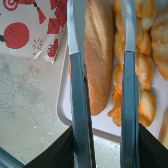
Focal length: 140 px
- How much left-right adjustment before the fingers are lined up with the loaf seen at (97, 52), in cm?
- 1.3 cm to the left
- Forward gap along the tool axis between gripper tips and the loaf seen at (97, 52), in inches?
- 5.2 in
